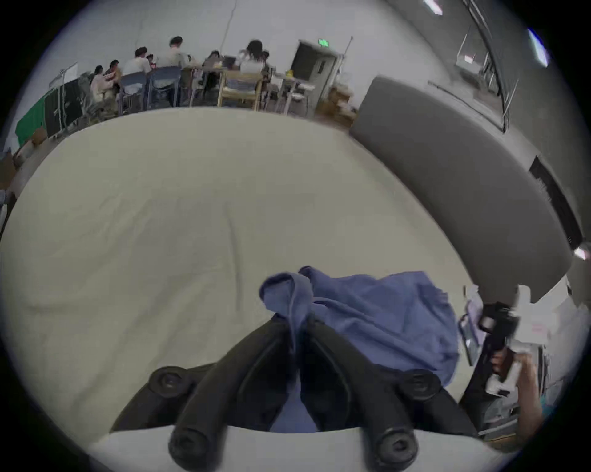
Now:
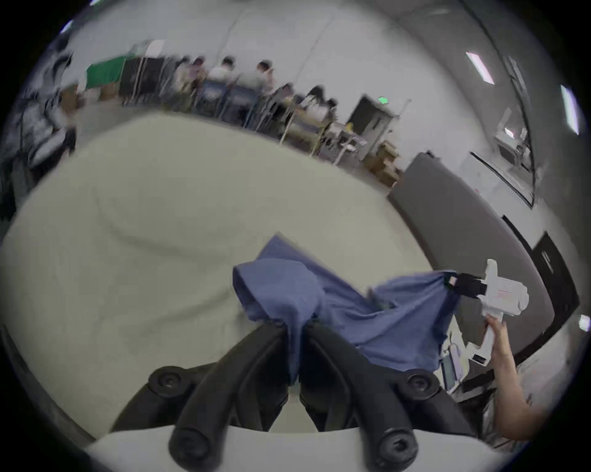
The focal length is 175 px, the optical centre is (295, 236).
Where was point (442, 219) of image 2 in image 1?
[423, 142]
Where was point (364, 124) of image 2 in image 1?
[308, 71]
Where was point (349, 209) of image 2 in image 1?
[300, 151]
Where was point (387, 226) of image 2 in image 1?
[356, 163]
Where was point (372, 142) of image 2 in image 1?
[321, 87]
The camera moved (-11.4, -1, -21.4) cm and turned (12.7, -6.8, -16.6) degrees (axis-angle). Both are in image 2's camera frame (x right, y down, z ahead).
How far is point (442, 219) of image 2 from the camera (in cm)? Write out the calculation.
Match in image 1: (423, 142)
Lens distortion: too large to triangulate
Estimated depth ≈ 80.2 cm
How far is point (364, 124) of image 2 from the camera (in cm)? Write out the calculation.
Match in image 1: (308, 71)
Lens distortion: too large to triangulate
Estimated depth ≈ 539.0 cm
